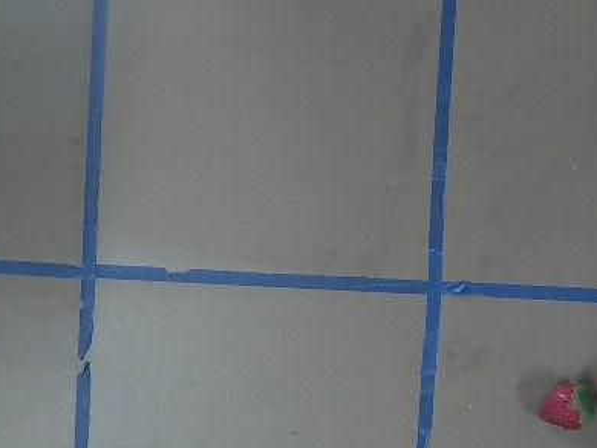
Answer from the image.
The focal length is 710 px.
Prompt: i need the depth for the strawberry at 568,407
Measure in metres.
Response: 0.473 m

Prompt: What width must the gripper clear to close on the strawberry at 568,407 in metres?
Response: 0.034 m

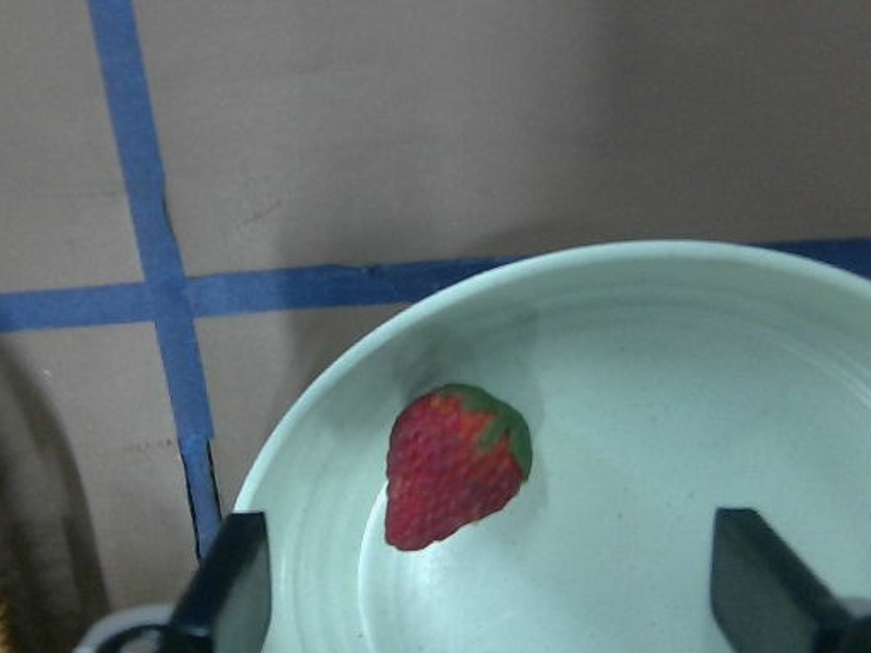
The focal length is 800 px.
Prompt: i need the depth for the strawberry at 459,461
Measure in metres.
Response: 0.178 m

